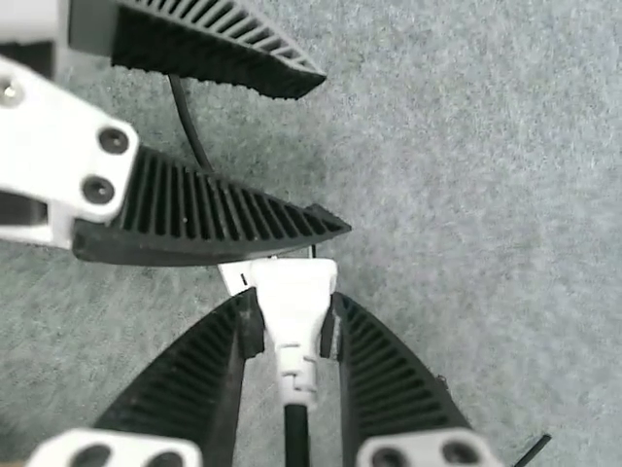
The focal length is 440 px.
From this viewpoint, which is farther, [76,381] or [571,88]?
[571,88]

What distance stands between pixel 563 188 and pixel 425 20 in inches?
6.22

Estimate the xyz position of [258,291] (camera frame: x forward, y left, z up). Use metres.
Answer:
(0.118, 0.017, -0.016)

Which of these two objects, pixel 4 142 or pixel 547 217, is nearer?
pixel 4 142

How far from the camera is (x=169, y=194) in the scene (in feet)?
0.31

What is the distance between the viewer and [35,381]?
0.22 meters

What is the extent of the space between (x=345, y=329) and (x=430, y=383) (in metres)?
0.03

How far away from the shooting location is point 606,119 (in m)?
0.34

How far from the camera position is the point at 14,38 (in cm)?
8.3

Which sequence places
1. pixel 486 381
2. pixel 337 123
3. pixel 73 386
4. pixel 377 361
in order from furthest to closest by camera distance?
pixel 486 381 → pixel 337 123 → pixel 73 386 → pixel 377 361

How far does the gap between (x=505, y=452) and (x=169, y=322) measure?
0.26m

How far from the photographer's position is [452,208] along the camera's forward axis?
0.970ft

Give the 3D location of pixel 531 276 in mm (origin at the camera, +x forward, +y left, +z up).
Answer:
(320, -153, -31)

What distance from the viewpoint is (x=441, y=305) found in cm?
29.7

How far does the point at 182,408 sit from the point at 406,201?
224 mm

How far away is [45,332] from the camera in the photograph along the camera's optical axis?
224 millimetres

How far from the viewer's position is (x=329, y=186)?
0.27 metres

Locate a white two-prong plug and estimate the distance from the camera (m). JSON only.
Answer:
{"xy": [288, 288], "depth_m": 0.118}
